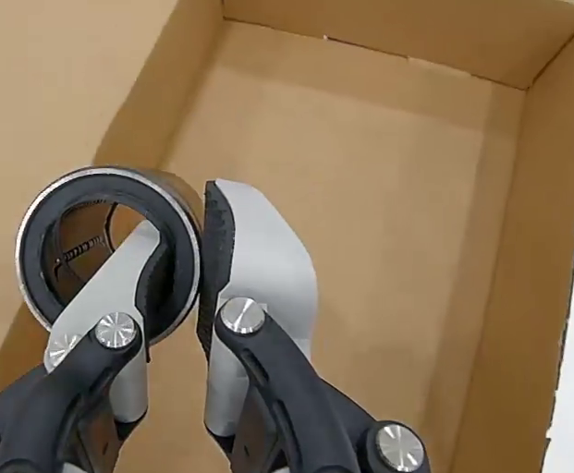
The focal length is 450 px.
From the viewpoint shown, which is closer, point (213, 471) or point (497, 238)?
point (213, 471)

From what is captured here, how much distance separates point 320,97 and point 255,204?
0.646 feet

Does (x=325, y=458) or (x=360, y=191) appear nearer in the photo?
(x=325, y=458)

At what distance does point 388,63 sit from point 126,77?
17.4 cm

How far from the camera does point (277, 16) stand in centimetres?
29.5

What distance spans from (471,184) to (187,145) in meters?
0.17

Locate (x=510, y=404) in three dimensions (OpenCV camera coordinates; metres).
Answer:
(0.094, 0.073, 0.217)

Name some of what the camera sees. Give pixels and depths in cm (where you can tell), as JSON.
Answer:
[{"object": "black ring-shaped bearing", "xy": [91, 236]}, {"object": "open cardboard box", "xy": [543, 175], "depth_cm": 25.8}]

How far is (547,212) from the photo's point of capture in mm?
241

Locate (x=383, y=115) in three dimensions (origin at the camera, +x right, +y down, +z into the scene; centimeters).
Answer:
(5.6, -7.4, 29.4)

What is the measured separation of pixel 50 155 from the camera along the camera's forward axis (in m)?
0.21

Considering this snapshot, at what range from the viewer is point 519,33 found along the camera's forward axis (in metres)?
0.28

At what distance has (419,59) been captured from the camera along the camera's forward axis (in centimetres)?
30.6

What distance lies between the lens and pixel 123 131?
0.734 feet

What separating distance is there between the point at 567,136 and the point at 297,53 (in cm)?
16.2

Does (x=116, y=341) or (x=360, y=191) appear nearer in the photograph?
(x=116, y=341)

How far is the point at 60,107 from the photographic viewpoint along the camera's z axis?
218 millimetres

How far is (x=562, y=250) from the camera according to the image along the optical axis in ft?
0.72
